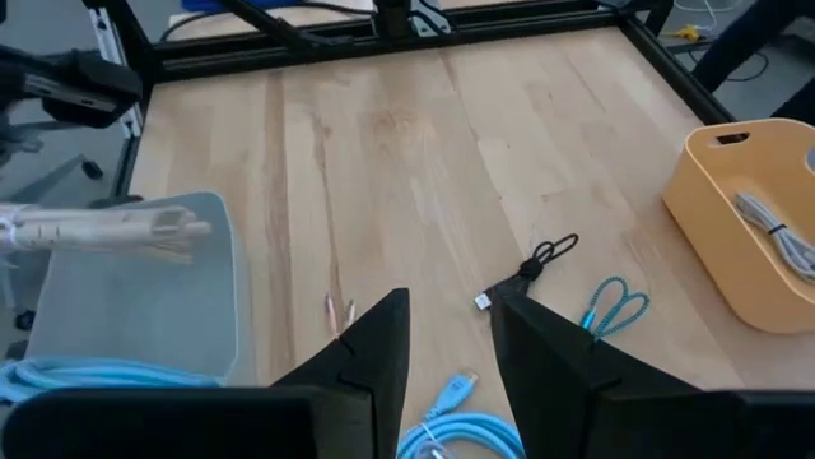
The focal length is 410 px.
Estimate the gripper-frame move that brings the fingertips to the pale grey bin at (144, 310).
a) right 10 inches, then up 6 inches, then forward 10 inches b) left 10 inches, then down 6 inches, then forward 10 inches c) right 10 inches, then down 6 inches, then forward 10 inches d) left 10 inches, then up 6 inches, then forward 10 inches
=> b) left 10 inches, then down 6 inches, then forward 10 inches
